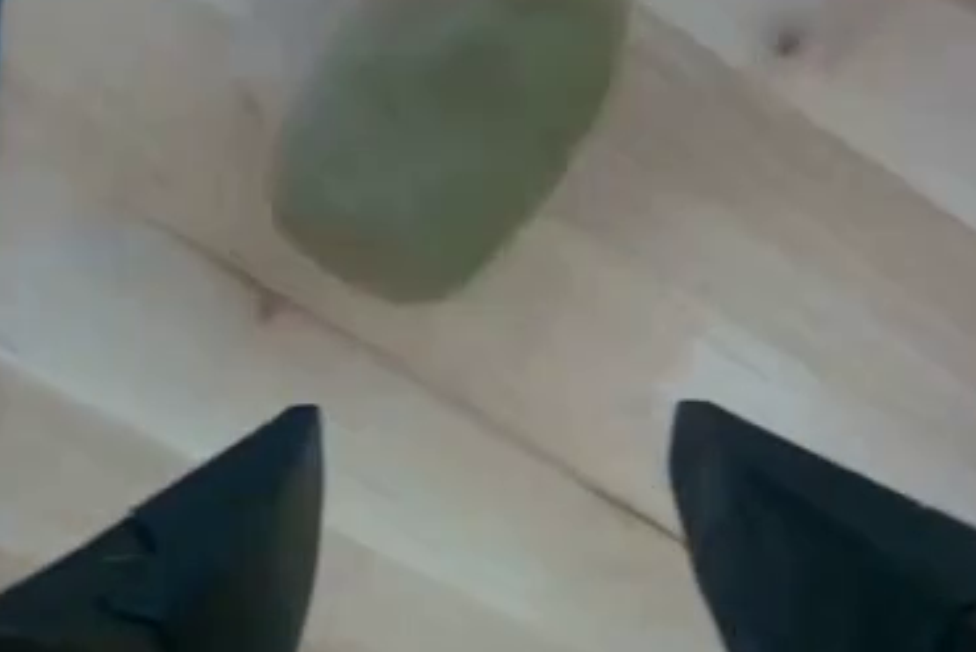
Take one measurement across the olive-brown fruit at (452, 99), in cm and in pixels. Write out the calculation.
Real span ≈ 5.5 cm
Opposite edges: (327, 23), (566, 169)
Span in pixels = √((566 − 327)² + (169 − 23)²) = 280 px
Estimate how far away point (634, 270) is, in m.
0.18
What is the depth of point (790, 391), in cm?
19.3
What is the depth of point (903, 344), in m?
0.19
